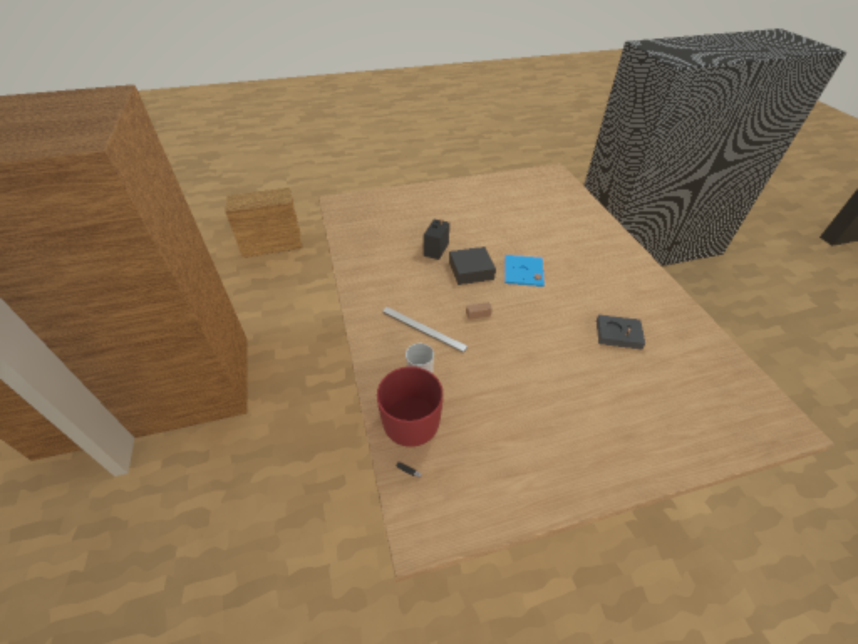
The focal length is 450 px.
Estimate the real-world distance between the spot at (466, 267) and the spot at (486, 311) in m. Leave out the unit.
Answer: 0.150
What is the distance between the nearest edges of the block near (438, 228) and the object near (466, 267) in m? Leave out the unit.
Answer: 0.029
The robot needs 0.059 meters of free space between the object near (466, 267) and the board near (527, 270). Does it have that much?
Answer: No
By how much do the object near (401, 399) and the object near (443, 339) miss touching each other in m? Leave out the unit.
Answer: 0.152
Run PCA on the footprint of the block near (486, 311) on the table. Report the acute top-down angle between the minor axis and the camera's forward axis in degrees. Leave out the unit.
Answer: 13
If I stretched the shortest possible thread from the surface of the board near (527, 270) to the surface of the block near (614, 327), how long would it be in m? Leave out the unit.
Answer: 0.162
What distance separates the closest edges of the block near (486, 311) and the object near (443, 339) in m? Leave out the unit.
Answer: 0.081
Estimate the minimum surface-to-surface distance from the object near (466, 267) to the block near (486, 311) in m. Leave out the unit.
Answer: 0.103
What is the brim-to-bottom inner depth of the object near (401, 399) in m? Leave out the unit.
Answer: 0.097
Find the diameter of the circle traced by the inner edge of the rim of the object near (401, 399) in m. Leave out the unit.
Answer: 0.118
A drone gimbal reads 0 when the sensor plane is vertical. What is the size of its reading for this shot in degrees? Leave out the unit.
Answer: 47
